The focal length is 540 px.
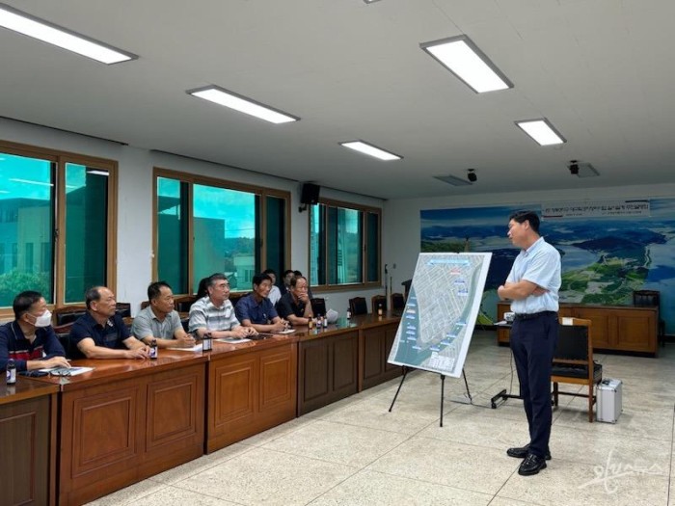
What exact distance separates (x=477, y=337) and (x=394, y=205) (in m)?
3.68

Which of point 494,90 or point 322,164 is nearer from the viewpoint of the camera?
point 494,90

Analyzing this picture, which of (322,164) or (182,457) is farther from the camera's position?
(322,164)

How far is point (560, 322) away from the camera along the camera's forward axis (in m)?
4.92

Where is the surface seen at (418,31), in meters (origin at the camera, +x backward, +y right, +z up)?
(-3.39, 0.50, 1.39)

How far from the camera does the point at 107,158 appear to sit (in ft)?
21.2

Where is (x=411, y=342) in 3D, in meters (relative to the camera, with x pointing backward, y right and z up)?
(-4.94, 0.67, -0.82)

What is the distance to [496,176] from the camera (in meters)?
9.15

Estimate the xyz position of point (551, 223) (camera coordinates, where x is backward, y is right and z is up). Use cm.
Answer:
(-1074, 423, 59)

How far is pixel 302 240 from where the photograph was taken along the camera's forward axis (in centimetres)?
978

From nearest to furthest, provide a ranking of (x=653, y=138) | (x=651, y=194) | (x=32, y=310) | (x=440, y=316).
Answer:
(x=32, y=310) → (x=440, y=316) → (x=653, y=138) → (x=651, y=194)

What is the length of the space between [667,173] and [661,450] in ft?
20.3

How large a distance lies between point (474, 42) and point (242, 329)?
301 cm

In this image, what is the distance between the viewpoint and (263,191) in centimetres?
891

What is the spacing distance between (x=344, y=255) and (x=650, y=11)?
27.8 feet

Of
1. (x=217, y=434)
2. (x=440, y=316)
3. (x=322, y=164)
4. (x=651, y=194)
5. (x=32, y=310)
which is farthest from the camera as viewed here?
(x=651, y=194)

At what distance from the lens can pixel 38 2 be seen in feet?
9.84

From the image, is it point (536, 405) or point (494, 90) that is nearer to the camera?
point (536, 405)

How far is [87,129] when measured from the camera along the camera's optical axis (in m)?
5.84

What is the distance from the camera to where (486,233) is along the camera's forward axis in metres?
11.4

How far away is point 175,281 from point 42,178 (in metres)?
2.15

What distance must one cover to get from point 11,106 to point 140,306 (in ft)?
9.08

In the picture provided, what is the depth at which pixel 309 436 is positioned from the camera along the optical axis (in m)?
4.30
